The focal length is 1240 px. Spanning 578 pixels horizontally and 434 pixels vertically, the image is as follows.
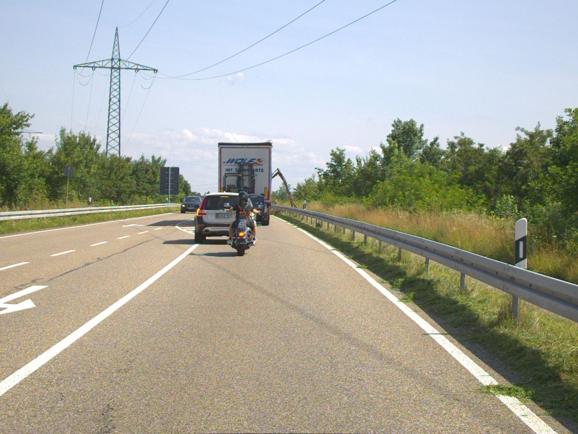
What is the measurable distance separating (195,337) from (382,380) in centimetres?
329

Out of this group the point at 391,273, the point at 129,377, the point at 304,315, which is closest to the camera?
the point at 129,377

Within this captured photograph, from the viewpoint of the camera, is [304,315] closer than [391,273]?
Yes

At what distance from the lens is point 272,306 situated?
1651cm

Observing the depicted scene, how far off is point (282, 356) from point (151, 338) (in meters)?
1.74

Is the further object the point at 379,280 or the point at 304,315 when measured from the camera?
the point at 379,280

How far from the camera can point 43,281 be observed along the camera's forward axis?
20.4m

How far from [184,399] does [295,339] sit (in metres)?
3.88

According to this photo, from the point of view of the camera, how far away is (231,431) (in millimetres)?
7970

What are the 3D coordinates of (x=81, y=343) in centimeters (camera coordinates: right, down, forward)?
(-208, 126, 1241)

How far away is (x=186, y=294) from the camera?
1854 centimetres

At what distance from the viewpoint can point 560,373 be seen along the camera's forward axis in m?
10.1

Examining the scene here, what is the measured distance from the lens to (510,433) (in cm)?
799

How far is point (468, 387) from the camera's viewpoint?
9848mm

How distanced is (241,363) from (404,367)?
1.45m

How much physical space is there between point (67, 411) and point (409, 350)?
443 cm

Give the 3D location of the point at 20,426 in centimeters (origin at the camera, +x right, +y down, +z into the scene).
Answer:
(-174, 135, 799)

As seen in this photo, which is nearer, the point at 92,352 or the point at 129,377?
the point at 129,377

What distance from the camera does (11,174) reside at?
212 feet

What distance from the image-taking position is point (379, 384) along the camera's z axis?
9883 mm

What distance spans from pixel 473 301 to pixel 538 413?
300 inches

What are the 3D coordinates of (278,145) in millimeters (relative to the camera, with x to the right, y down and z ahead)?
(-520, -3402, 59716)

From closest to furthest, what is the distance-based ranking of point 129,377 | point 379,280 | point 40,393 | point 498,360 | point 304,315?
point 40,393
point 129,377
point 498,360
point 304,315
point 379,280
